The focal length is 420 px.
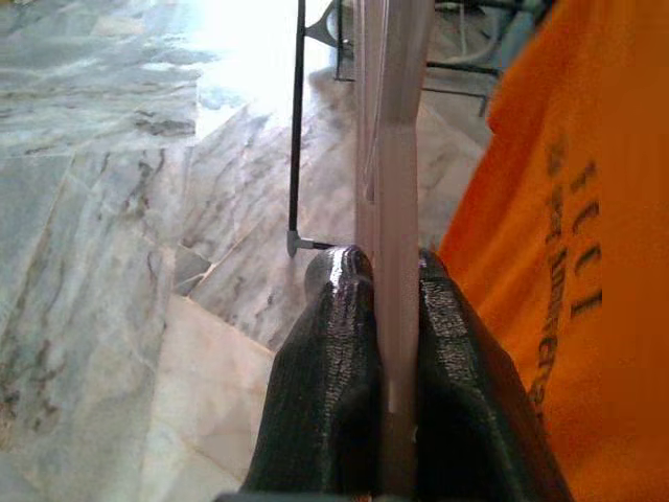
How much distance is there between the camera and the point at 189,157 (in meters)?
1.140

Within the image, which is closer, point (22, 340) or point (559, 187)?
point (559, 187)

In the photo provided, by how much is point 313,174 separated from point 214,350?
0.518m

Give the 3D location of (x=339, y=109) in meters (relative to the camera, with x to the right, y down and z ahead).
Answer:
(0.014, -0.416, 1.280)

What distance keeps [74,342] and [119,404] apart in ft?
0.551

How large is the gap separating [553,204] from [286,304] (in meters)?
0.660

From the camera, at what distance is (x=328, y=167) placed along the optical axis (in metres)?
1.137

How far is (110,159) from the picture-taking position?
1.122m

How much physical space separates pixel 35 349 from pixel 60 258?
0.691 feet

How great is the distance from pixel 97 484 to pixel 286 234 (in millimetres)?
555

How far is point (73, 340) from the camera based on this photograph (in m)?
0.836

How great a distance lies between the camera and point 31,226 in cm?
98.7

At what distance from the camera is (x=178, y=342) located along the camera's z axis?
2.761ft

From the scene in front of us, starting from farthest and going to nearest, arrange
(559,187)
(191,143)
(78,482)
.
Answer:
(191,143)
(78,482)
(559,187)

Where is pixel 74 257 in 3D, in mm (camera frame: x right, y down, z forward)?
(-578, 22, 943)

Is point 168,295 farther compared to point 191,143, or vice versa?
point 191,143

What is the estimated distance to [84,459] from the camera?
0.718 meters

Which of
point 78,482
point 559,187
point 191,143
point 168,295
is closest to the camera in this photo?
point 559,187

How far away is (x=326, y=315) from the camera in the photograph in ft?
0.217

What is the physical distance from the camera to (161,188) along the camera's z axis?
107.1 centimetres

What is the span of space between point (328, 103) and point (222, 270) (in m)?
0.651

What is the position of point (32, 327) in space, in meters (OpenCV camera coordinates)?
(-0.603, 0.160, 0.848)

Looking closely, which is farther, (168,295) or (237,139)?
(237,139)
